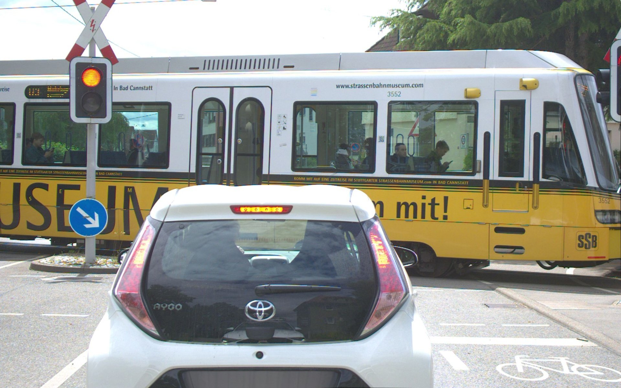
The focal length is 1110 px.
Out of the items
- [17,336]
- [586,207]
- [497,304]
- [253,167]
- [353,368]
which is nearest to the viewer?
[353,368]

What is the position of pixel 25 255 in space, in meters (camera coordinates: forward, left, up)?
(20.53, 5.24, -1.21)

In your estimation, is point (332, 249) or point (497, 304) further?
point (497, 304)

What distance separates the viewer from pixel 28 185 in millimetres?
20896

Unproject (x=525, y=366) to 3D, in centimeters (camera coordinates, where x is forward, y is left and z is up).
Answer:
(910, -178, -144)

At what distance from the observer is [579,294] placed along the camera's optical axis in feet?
51.9

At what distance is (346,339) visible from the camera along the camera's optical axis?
4.91 m

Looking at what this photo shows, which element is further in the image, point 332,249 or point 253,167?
point 253,167

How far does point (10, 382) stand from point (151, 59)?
42.0ft

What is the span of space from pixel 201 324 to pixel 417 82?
523 inches

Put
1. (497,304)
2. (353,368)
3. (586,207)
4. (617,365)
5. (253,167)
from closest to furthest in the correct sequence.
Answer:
(353,368), (617,365), (497,304), (586,207), (253,167)

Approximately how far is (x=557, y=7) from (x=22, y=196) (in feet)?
48.1

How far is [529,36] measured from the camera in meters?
25.9

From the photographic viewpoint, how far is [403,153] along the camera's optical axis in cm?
2033

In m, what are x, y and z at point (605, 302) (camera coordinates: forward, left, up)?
(14.24, -3.82, -1.43)

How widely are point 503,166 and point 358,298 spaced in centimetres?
1263

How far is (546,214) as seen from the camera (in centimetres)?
1713

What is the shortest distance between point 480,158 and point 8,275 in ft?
24.3

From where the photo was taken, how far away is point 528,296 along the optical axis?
14940 millimetres

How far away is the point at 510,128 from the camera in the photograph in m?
17.3

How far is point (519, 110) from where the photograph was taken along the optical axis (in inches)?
680

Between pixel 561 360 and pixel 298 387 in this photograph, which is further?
pixel 561 360

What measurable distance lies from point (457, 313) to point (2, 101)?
11536 mm
